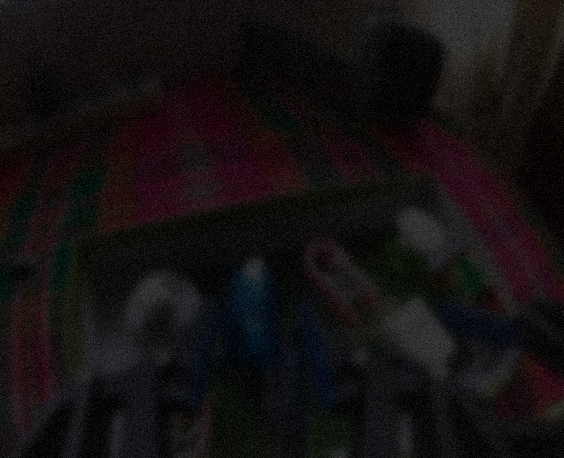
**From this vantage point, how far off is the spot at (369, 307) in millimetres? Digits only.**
146

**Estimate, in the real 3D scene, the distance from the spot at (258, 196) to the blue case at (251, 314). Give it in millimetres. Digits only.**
99

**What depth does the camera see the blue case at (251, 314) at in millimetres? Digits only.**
118

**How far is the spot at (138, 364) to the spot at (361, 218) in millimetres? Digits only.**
155

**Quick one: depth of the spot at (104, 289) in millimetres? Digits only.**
131

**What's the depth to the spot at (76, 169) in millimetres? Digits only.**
195

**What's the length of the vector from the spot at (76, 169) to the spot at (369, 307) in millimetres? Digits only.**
266

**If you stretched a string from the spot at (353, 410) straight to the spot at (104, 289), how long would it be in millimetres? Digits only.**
144

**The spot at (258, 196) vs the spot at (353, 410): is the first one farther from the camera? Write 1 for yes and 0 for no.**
1

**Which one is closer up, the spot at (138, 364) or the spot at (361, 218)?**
spot at (138, 364)

